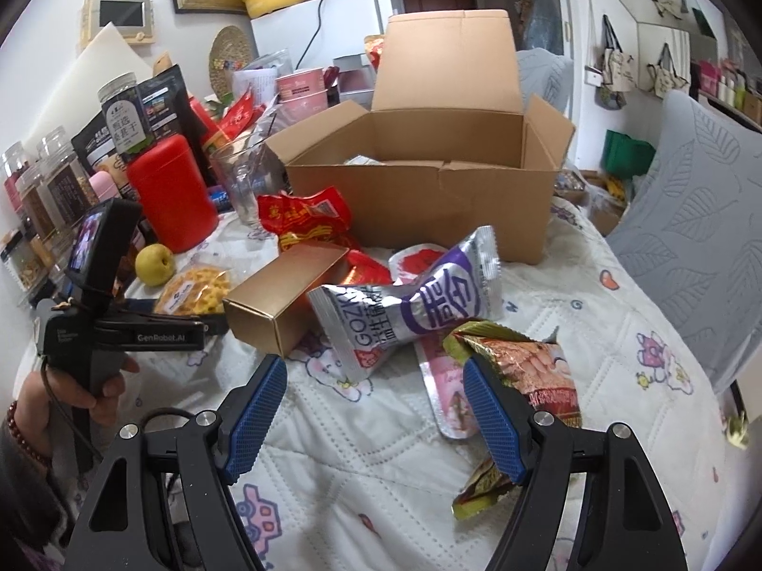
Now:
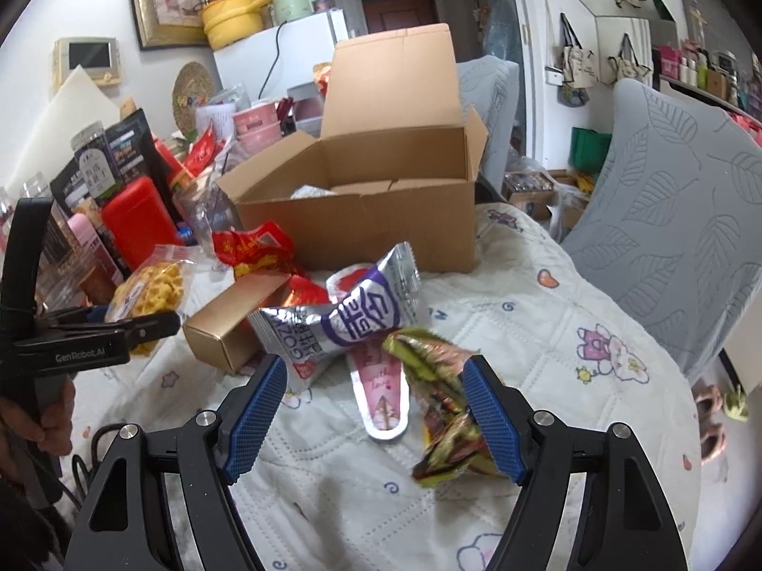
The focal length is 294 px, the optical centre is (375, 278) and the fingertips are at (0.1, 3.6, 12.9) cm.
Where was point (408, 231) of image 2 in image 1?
[481, 214]
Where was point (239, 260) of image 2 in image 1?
[286, 228]
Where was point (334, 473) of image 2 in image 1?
[409, 479]
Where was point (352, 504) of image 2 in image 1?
[431, 515]
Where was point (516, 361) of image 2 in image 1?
[584, 362]
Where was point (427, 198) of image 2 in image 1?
[510, 181]
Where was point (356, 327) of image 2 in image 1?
[438, 314]
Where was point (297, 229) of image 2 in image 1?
[358, 200]
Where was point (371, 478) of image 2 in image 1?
[446, 483]
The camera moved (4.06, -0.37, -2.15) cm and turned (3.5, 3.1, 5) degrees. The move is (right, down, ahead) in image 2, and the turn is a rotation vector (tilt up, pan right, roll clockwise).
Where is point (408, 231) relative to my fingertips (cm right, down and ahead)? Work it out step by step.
Same point in image 1: (481, 214)
Lens distortion: too large to triangulate
Estimated depth ≈ 24.2 cm
Right of the camera = (x - centre x) · depth / focal length = (408 - 375) · 24.2 / 294 = 2.7 cm
Down from the camera = (y - centre y) · depth / focal length = (231 - 278) · 24.2 / 294 = -3.9 cm
From the fingertips = (right, down, depth) - fingertips = (2.7, -3.9, 24.2) - (0.1, 3.6, 12.9) = (2.6, -7.5, 11.3) cm
If I closed now, would that point be between the fingertips? no
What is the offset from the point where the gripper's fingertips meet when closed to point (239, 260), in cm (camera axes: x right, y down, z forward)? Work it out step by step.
Same point in image 1: (286, 228)
Lens distortion: too large to triangulate
Estimated depth ≈ 28.2 cm
Right of the camera ≈ -14.1 cm
Down from the camera ≈ -1.8 cm
From the fingertips = (right, down, depth) - fingertips = (-14.1, -1.8, 28.2) - (0.1, 3.6, 12.9) = (-14.2, -5.4, 15.3) cm
If I closed now, would that point be between the fingertips? no
